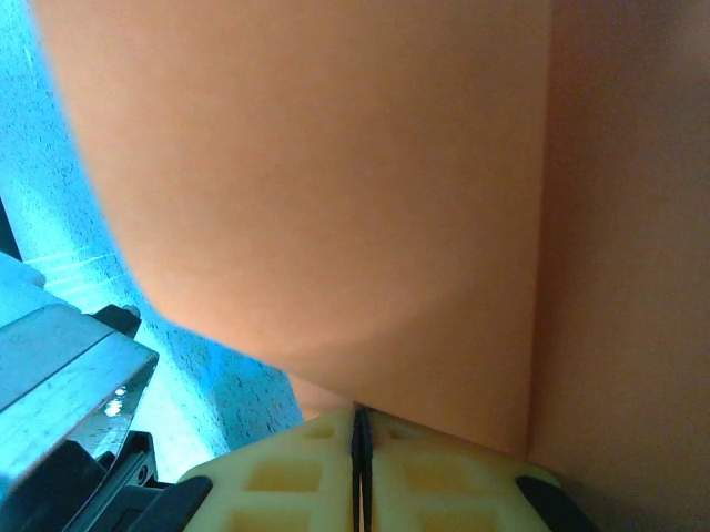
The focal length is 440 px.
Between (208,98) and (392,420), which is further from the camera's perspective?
(208,98)

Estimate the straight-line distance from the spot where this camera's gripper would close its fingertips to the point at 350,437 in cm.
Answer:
2.0

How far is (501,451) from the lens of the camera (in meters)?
0.07

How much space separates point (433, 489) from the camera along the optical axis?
0.06m

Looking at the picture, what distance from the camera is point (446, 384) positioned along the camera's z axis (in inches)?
2.99

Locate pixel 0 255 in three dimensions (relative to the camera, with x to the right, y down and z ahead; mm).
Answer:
(-85, -4, 103)

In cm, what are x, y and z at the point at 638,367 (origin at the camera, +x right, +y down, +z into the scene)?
(3.5, 1.2, 5.4)

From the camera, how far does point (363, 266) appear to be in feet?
0.27

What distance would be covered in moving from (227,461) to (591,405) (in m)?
0.05

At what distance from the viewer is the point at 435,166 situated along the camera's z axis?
65 mm

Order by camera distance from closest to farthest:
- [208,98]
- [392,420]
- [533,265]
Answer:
[533,265]
[392,420]
[208,98]

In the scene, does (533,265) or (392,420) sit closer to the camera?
(533,265)

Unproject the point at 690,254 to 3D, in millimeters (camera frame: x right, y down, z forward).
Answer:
(37, -2, 47)

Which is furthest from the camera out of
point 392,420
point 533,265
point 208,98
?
point 208,98

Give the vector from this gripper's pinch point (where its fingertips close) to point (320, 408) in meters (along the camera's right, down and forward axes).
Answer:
(-0.010, -0.001, 0.013)

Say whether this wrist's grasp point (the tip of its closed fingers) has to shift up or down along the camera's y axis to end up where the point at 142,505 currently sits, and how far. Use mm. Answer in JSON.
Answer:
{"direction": "down", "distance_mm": 30}

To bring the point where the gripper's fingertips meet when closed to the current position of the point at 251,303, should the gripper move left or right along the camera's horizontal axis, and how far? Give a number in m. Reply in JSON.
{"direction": "left", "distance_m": 0.029}

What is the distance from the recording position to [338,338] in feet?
0.30

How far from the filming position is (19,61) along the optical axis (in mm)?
230

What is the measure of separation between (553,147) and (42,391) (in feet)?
0.27

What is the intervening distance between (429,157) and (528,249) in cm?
2.0

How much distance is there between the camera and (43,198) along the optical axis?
29.9 centimetres

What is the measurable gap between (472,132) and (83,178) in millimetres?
210

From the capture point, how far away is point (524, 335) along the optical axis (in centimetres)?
6.5

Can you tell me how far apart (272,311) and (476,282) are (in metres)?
0.06

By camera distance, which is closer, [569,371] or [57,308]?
[569,371]
